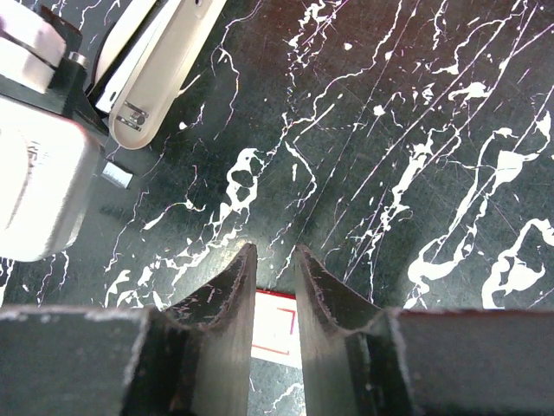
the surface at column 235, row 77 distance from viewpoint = 23.8 centimeters.
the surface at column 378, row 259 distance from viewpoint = 20.3 centimeters.
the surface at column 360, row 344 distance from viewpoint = 4.5 centimeters.
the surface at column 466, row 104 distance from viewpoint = 19.9 centimeters.
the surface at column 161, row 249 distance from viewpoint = 24.0 centimeters.
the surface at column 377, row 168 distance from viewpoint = 20.8 centimeters.
